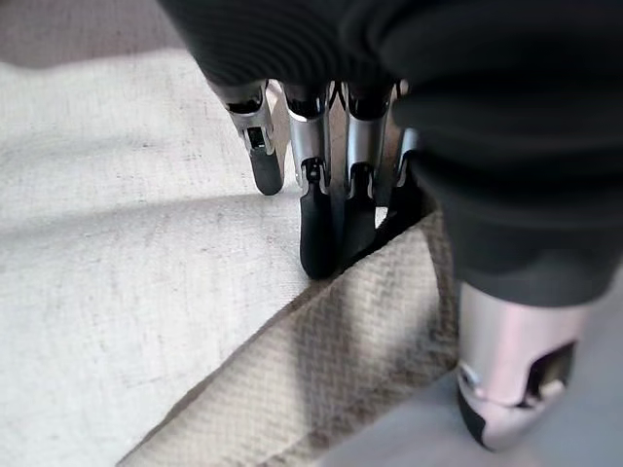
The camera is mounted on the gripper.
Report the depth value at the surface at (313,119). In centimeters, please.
Looking through the camera, the surface at (313,119) is about 11.9 cm away.
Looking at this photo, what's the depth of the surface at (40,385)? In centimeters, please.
The z-distance from the camera to the surface at (40,385) is 13.3 cm.
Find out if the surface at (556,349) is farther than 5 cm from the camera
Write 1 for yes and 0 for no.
1
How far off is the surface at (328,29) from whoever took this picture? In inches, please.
Looking through the camera, the surface at (328,29) is about 2.4 in away.
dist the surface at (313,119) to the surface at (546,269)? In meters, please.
The 3D distance between the surface at (313,119) and the surface at (546,269) comes to 0.093 m.
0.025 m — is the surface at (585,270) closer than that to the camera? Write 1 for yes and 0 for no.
0
